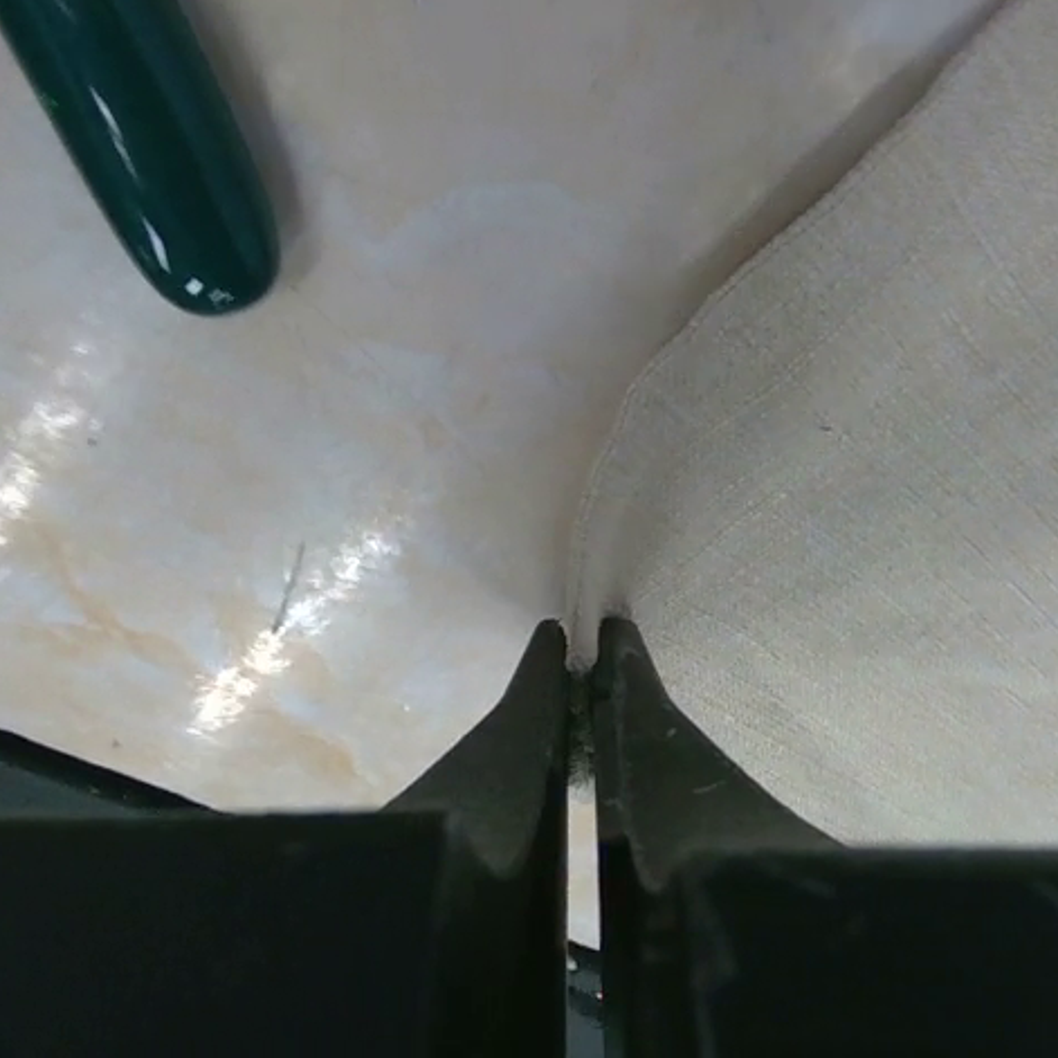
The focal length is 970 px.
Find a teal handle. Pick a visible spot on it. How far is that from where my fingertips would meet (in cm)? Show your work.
Where the fingertips would meet: pixel (589, 645), depth ≈ 14.9 cm
Teal handle: pixel (99, 37), depth ≈ 8.5 cm
Forward = object depth - fingertip depth = 8.5 - 14.9 = -6.4 cm
Right of the fingertips ≈ -4.3 cm
Down from the fingertips ≈ -6.2 cm
Straight-line distance = √(forward² + right² + down²) = √((-6.4)² + (-4.3)² + (-6.2)²) = 9.9 cm
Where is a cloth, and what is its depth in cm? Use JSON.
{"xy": [1052, 540], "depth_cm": 14.8}
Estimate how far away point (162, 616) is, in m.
0.148
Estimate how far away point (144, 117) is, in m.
0.089
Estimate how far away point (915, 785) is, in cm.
19.0
